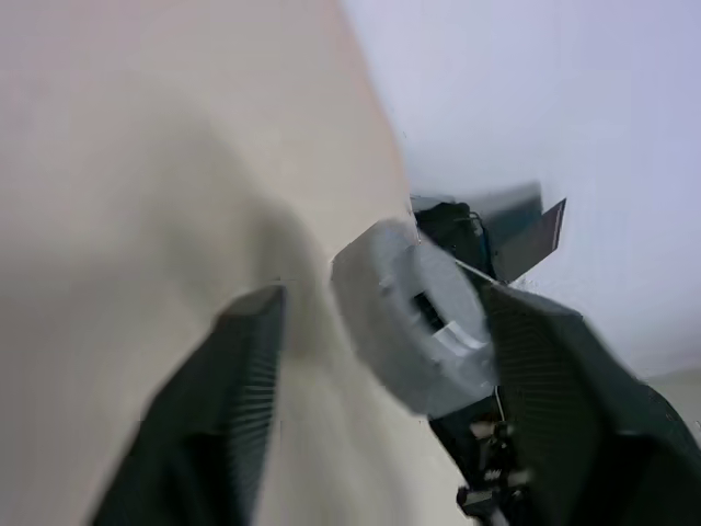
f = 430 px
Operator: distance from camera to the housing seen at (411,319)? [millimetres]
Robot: 120
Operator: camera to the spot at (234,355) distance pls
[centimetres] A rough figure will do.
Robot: 7
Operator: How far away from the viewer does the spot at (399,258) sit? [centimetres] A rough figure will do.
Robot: 14
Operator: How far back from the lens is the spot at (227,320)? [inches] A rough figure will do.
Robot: 3
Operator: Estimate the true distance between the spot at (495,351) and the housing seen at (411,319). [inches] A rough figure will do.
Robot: 1
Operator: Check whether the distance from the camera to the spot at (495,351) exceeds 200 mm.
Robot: no
